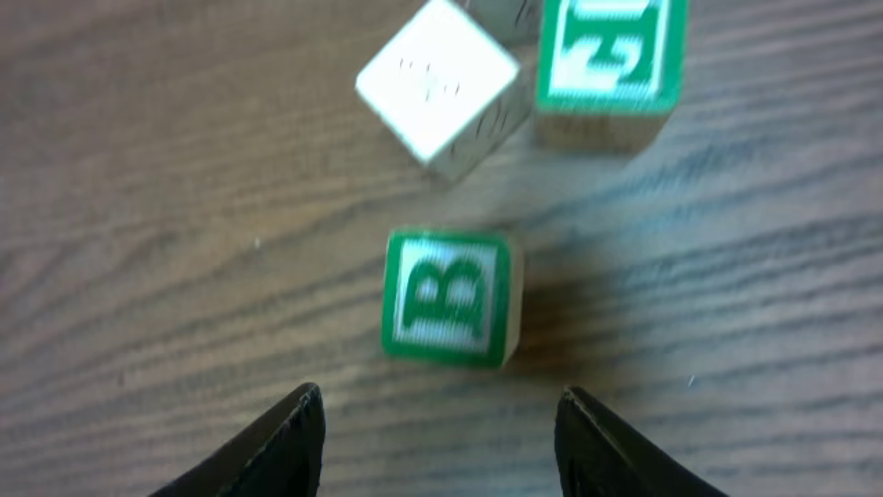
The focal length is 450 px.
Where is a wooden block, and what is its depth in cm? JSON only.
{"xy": [611, 42], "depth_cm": 9.6}
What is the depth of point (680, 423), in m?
0.114
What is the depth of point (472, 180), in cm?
13.4
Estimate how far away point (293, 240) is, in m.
0.149
